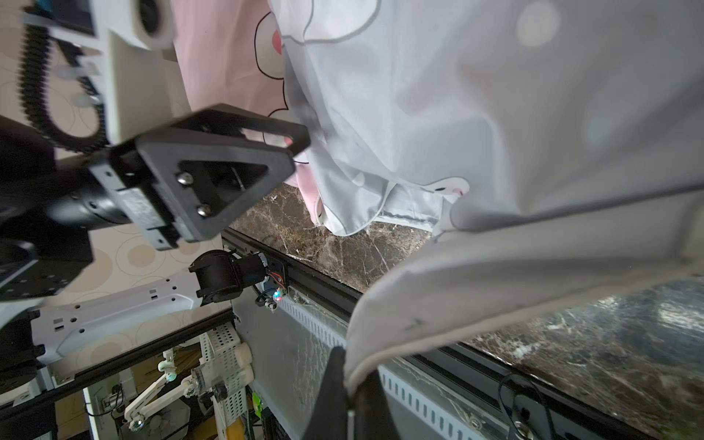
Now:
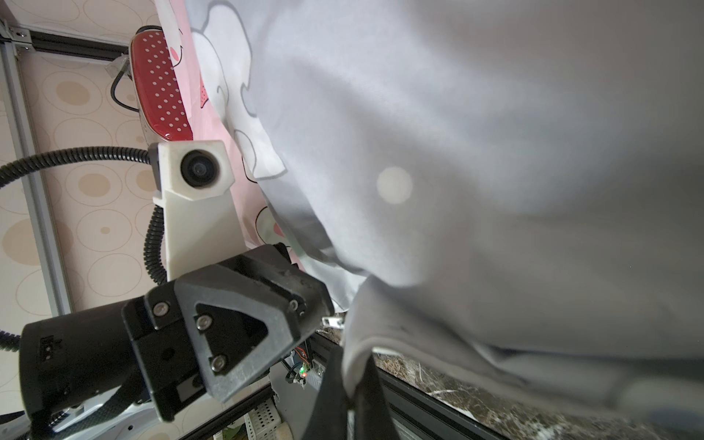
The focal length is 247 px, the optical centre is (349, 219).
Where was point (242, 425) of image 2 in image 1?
[196, 343]
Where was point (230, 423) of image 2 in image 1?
[183, 342]
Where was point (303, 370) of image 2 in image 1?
[277, 294]
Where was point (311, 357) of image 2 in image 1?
[287, 283]
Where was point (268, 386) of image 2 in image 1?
[230, 310]
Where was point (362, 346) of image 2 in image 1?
moved
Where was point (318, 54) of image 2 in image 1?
out of view
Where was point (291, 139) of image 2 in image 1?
out of view
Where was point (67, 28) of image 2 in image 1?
out of view
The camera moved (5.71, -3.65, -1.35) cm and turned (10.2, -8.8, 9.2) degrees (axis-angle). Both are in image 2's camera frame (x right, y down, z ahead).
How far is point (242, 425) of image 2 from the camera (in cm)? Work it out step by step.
In image 1: (196, 343)
Lens distortion: small, but non-square pixels can throw off triangulation
Depth ~ 82.4 cm
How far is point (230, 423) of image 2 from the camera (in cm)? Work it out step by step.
In image 1: (183, 342)
Lens distortion: small, but non-square pixels can throw off triangulation
Depth ~ 77.1 cm
